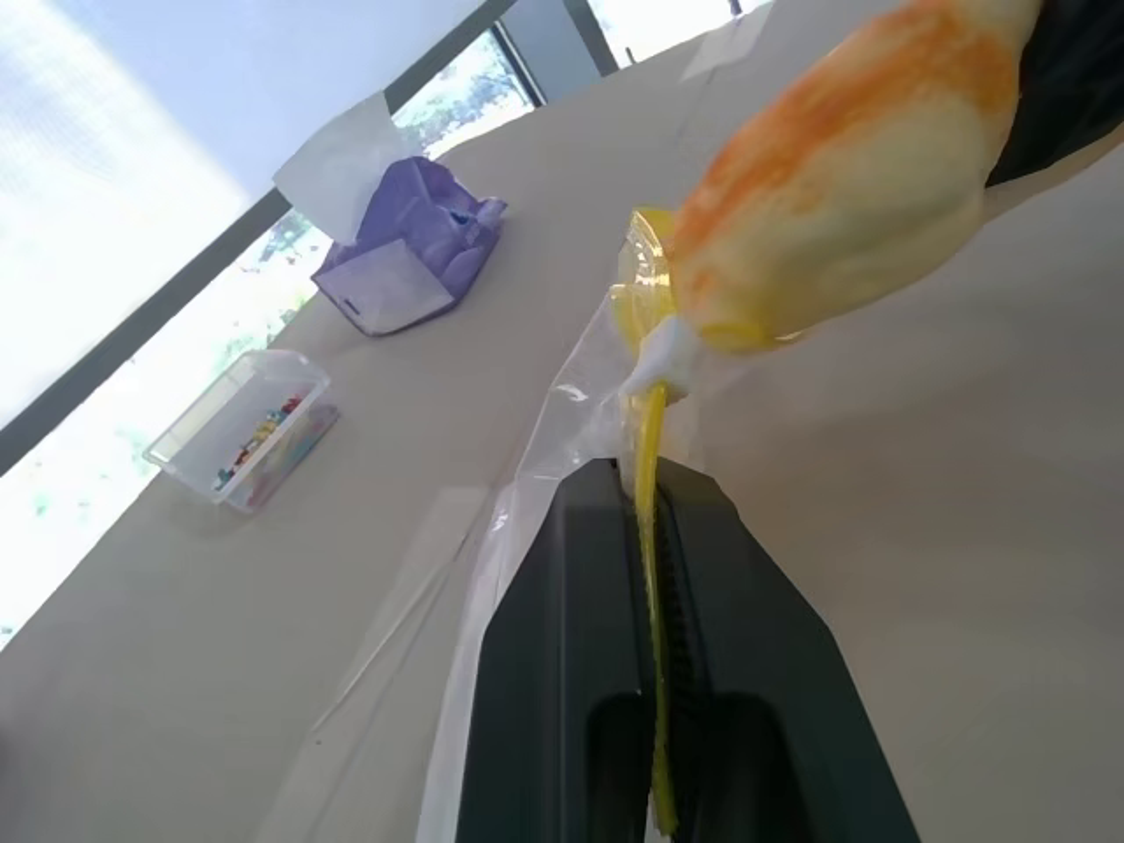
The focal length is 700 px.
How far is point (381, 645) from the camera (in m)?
0.268
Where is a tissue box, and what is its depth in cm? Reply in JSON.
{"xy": [427, 236], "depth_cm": 44.0}
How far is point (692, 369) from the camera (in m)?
0.108
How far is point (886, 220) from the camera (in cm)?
10.0
